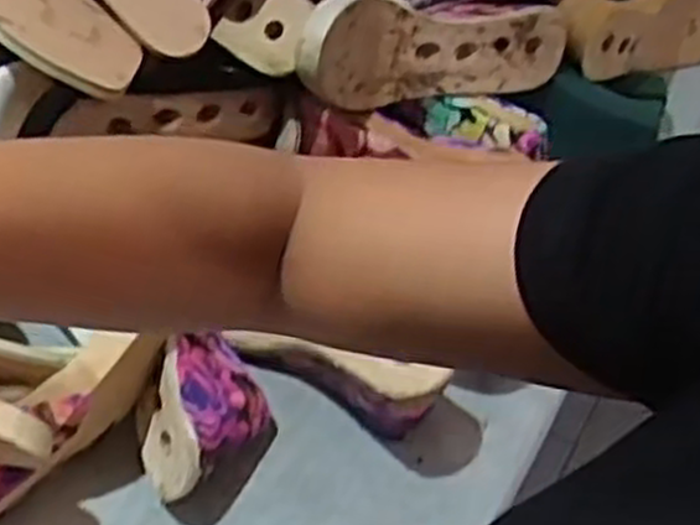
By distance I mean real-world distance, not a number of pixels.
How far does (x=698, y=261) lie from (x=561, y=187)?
0.053 meters

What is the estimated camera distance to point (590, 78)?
0.845 meters

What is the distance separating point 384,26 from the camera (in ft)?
2.390

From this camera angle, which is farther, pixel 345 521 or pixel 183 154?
pixel 345 521

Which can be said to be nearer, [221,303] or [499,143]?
[221,303]

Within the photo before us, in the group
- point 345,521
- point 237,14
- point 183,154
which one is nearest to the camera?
point 183,154

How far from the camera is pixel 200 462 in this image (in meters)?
0.621

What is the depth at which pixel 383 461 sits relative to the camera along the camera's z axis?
0.694 metres

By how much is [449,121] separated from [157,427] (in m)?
0.324

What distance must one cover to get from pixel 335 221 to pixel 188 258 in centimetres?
5.2

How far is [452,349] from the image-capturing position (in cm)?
33.8

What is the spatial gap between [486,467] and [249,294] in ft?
1.281

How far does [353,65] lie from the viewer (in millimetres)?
712

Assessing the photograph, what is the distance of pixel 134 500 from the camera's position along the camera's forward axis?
0.653 metres

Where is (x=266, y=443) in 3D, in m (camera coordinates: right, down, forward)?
(-0.059, 0.129, 0.698)

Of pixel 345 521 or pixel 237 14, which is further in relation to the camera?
pixel 237 14

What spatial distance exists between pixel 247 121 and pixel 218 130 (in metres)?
0.026

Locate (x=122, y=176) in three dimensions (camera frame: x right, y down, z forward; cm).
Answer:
(-7.4, -2.8, 31.7)

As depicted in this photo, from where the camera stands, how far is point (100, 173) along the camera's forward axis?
1.020 feet

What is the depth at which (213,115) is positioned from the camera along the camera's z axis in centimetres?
72.9

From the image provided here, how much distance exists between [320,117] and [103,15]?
0.576ft

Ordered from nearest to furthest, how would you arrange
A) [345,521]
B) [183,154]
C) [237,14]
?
[183,154] → [345,521] → [237,14]

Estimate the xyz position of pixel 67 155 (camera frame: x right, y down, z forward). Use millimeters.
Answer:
(-89, -34, 307)
